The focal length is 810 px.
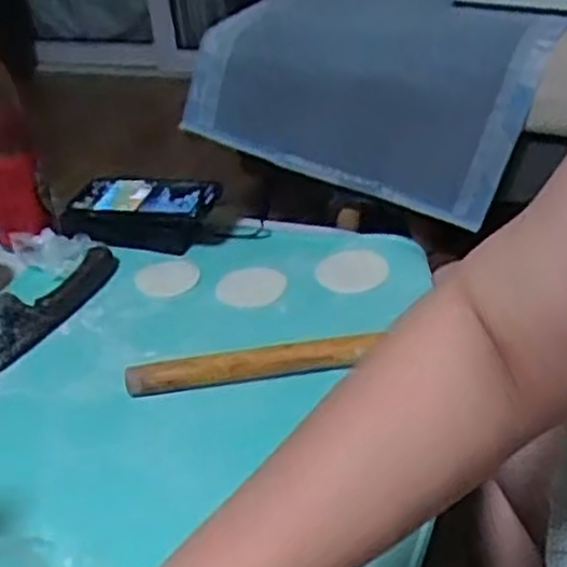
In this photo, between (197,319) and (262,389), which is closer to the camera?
(262,389)

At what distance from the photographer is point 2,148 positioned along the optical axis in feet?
3.231

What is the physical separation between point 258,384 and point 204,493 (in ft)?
0.374

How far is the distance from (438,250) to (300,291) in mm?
896

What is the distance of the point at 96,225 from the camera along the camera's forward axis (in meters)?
0.886

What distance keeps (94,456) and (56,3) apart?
86.42 inches

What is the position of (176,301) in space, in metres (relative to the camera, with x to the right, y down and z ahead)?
(-0.108, 0.018, 0.814)

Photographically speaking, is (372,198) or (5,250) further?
(372,198)

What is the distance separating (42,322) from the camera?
2.593ft

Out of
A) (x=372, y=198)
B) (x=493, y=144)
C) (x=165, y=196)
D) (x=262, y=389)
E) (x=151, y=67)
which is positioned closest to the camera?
(x=262, y=389)

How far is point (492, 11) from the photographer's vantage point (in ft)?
5.104

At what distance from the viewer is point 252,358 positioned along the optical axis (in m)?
0.691

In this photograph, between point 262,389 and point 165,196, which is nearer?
point 262,389

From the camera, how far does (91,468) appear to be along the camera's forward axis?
25.28 inches

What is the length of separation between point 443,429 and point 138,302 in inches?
19.62

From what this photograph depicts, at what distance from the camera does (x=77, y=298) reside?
821 millimetres

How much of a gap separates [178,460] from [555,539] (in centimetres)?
29.2

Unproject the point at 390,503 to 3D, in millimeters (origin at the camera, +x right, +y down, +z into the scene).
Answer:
(48, 99, 363)

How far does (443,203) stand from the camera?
1489mm

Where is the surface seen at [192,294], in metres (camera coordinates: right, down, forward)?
(-0.093, 0.012, 0.824)

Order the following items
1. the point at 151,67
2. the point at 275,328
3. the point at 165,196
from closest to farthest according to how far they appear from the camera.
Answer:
the point at 275,328
the point at 165,196
the point at 151,67

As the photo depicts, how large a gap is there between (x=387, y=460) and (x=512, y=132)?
1.126 metres

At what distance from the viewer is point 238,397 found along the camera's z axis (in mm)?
698
